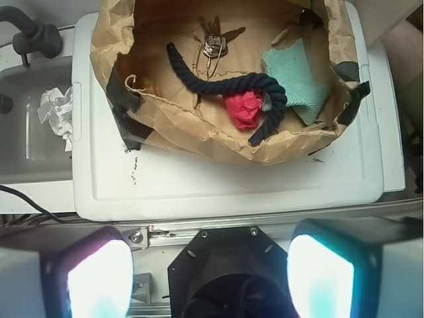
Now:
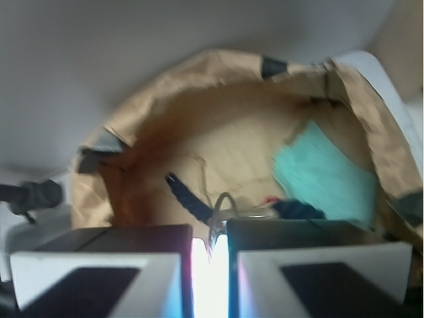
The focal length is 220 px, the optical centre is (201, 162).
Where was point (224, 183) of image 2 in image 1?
[214, 67]
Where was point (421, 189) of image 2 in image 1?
[355, 62]
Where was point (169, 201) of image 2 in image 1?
[164, 68]
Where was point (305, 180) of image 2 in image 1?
[276, 78]
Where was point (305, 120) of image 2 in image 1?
[291, 36]
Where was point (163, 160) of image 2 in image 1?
[168, 34]
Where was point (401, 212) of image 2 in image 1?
[338, 72]
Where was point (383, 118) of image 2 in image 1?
[342, 13]
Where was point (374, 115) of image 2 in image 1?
[337, 9]
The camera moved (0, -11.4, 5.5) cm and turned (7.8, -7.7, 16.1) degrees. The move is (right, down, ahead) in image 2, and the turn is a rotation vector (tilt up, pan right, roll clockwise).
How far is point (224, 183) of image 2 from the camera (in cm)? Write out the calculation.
In image 1: (214, 67)
Lens distortion: small
Without the rotation = (214, 67) rotated by (-7.8, 7.7, -16.1) degrees = (220, 96)
Parallax in y = 96 - 183 = -87 px
Pixels from centre = 96 - 162 = -66 px
Depth = (focal length * move down - pixels from centre * move ahead) / parallax = (220 * (-11.4) - (-66) * 5.5) / (-87) = (-2508 - (-363)) / (-87) = -2145 / (-87) = 24.7 cm
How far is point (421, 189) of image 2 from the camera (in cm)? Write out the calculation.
In image 1: (355, 62)
Lens distortion: too large to triangulate
Depth: about 11.4 cm
